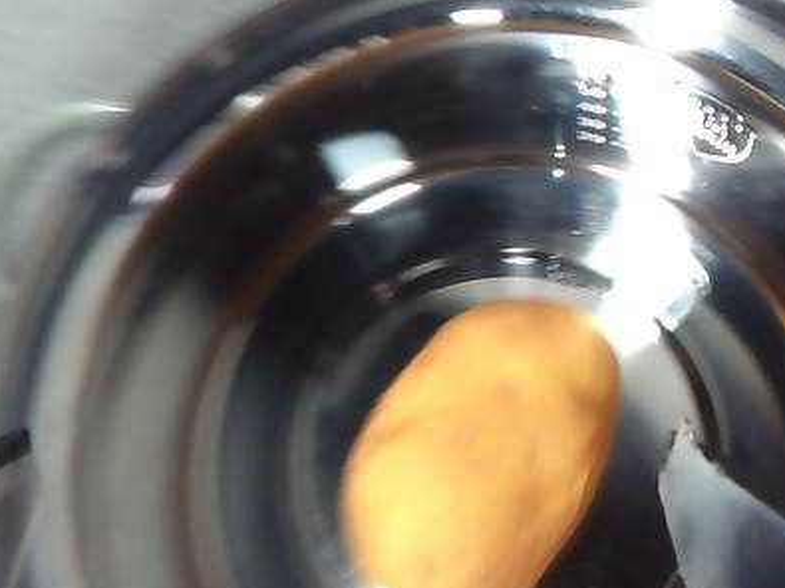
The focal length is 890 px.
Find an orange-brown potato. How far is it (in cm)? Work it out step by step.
Position in the image: (481, 465)
Endpoints: (386, 390), (578, 525)
Span in the image = sqrt((578 - 386)**2 + (525 - 390)**2) = 235 px
Actual span ~ 5.8 cm
Distance = focal length * actual span / span in the image = 890 * 5.8 / 235 = 22.0 cm
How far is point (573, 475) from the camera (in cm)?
21.5
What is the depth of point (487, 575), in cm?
21.5
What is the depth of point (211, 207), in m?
0.245
